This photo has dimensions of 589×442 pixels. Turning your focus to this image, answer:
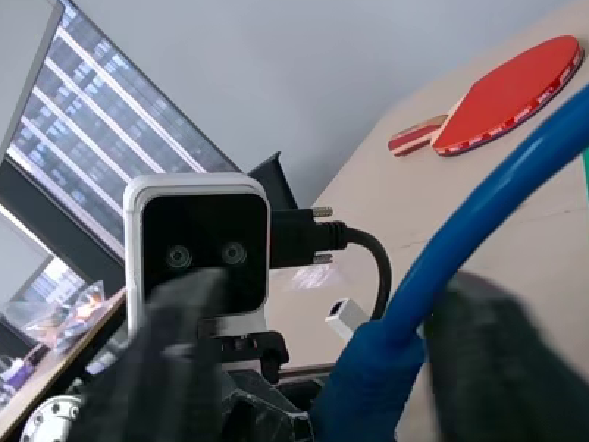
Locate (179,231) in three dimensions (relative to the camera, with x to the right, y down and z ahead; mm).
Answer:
(-37, 3, 186)

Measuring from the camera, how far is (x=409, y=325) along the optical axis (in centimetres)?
8.5

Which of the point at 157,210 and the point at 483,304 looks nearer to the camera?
the point at 483,304

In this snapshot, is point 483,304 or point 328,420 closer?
point 483,304

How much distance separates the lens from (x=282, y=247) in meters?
0.210

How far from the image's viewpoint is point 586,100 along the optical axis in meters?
0.067

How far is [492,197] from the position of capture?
72 mm

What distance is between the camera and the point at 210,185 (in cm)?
19.1

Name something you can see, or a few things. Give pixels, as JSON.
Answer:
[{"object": "cable", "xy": [506, 165]}]

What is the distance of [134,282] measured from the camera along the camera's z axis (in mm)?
188

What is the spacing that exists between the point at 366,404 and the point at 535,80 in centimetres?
49.6

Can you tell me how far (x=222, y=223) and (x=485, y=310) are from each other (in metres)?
0.124

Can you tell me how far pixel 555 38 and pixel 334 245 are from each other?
1.505 ft

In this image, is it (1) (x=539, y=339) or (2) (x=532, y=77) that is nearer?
(1) (x=539, y=339)

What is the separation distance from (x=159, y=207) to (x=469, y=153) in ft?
1.378

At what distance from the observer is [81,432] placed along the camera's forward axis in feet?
0.213

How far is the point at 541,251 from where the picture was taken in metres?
0.336

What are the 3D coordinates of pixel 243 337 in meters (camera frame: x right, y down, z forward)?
(-0.018, 0.040, 0.200)
